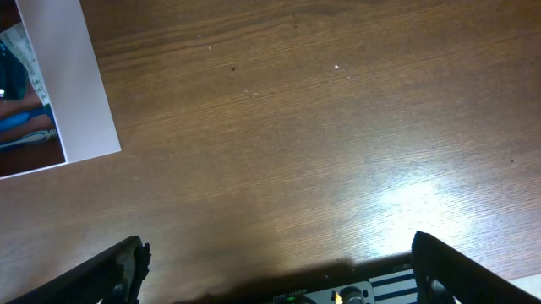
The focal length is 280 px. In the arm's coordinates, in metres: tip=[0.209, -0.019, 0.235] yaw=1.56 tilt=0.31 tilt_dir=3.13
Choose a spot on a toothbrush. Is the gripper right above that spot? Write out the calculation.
Toothbrush: at (40, 136)
Going straight down, the gripper lands at: (269, 156)
Offset right in the picture ≈ -0.285 m
Offset up in the picture ≈ 0.024 m
Picture right, in the arm's axes = (cos(yaw), sin(yaw)) = (cos(1.56), sin(1.56)) = (0.011, 1.000)
Picture up, in the arm's axes = (-sin(yaw), cos(yaw)) = (-1.000, 0.011)
Move = offset right · picture right + offset up · picture up = -0.285 · (0.011, 1.000) + 0.024 · (-1.000, 0.011) = (-0.027, -0.285) m
Target = tip + move = (0.209, -0.019) + (-0.027, -0.285) = (0.182, -0.304) m
Length of the move = √((-0.027)² + (-0.285)²) = 0.286 m
Lined up (within 0.02 m)? 0.286 ≥ 0.02, so no
